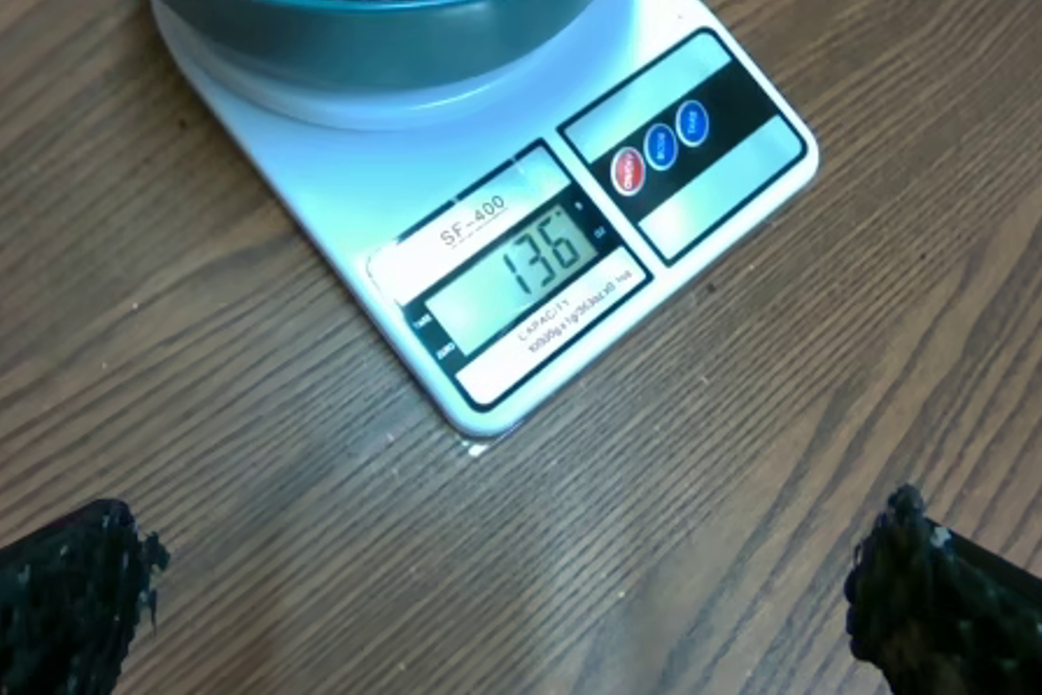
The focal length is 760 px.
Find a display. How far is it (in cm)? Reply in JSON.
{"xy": [541, 255], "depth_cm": 22.7}
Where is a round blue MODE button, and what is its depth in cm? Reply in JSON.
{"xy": [691, 113], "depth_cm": 24.6}
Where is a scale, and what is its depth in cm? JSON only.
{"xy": [516, 201], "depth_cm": 22.9}
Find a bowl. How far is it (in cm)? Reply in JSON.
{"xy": [343, 45], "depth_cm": 16.9}
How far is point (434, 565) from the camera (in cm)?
21.3
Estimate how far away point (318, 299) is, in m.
0.234
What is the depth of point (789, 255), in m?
0.254
